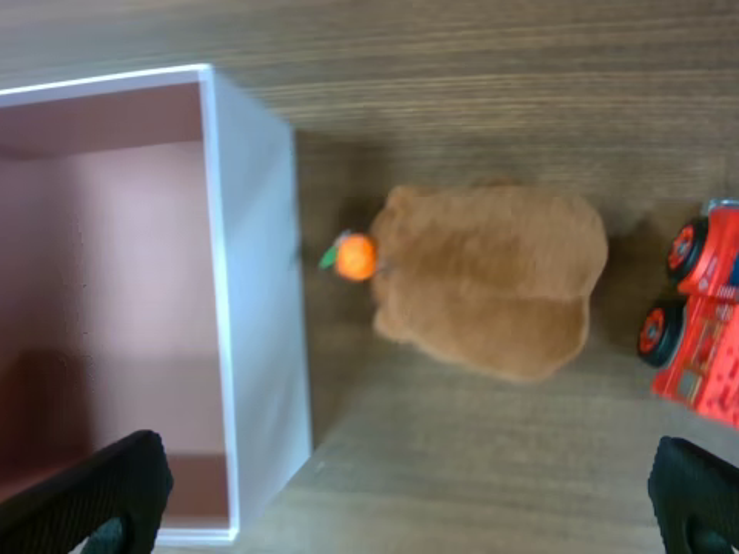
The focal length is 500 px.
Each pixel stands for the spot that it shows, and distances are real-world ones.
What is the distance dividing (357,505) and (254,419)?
0.103 m

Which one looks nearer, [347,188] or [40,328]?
[347,188]

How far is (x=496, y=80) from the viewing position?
26.5 centimetres

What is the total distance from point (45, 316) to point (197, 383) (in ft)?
0.360

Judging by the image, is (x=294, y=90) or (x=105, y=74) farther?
(x=105, y=74)

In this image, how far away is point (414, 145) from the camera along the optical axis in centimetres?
27.5

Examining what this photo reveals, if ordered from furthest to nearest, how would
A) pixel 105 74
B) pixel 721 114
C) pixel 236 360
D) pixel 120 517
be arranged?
pixel 105 74 → pixel 721 114 → pixel 236 360 → pixel 120 517

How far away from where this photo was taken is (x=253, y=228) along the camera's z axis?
23.2 centimetres

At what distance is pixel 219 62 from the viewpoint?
0.299 meters

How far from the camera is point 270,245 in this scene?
0.818 feet

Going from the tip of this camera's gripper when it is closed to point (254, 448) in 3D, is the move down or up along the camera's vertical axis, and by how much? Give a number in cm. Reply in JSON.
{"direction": "down", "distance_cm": 4.0}

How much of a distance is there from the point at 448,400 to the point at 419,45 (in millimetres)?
197

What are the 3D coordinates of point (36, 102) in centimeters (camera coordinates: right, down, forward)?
(-14.5, -7.6, 22.8)

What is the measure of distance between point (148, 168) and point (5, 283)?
0.363ft

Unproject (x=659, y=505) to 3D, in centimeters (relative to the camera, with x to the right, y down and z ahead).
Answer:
(5.4, 4.2, 8.8)

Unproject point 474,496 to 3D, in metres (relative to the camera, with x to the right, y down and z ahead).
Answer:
(0.059, 0.121, 0.272)

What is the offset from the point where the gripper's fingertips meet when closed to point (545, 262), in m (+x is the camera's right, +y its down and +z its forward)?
(0.058, -0.040, 0.086)

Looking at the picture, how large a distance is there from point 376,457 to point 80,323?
0.656ft

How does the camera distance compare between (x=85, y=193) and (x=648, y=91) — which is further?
(x=85, y=193)

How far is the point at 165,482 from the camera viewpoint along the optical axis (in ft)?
0.324

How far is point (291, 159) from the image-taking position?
0.287m

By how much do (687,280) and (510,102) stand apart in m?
0.127

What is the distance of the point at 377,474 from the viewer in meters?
0.283

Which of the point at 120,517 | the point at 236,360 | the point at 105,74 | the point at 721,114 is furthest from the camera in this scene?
the point at 105,74

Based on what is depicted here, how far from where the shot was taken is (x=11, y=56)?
0.330 m

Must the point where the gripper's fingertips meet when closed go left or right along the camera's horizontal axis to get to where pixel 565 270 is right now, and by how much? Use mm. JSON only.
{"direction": "right", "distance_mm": 66}

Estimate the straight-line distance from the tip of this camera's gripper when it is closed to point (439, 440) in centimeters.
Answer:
19.2
